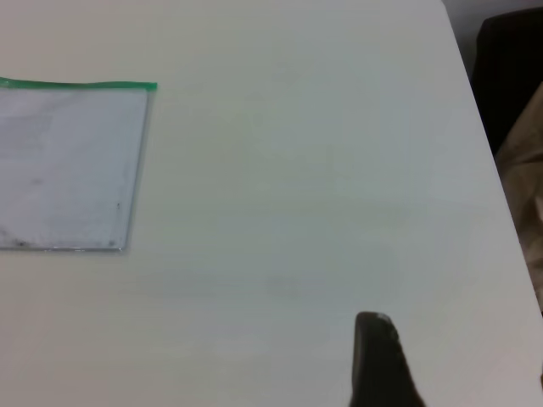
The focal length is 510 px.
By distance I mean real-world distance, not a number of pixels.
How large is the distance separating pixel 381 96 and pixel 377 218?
0.561 ft

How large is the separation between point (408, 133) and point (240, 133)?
19.2 cm

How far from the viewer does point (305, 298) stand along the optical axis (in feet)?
1.60

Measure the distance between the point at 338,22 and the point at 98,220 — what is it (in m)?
0.41

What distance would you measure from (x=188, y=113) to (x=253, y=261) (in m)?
0.21

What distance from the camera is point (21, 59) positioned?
64.9 centimetres

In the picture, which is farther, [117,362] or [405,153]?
[405,153]

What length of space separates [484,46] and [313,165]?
560mm

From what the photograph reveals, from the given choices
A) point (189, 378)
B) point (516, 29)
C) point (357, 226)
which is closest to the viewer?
point (189, 378)

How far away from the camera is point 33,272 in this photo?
50.1cm

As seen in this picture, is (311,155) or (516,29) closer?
(311,155)

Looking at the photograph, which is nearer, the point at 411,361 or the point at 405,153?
the point at 411,361

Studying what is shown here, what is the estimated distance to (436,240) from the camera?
52.0 centimetres

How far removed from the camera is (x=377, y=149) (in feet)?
1.90

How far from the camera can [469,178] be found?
1.837 feet

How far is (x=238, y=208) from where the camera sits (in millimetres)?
539

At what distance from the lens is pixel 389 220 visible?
1.747 feet

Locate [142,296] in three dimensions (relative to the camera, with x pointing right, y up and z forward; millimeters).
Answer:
(-118, -84, 489)

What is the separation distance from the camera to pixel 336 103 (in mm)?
615

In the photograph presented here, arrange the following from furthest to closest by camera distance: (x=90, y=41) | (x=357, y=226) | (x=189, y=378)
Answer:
(x=90, y=41) → (x=357, y=226) → (x=189, y=378)

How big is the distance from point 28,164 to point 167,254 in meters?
0.19

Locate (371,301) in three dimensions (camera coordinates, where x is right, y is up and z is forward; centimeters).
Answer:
(9.8, -8.8, 48.8)

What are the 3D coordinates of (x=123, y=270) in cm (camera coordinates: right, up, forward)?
(-13.9, -6.1, 50.3)
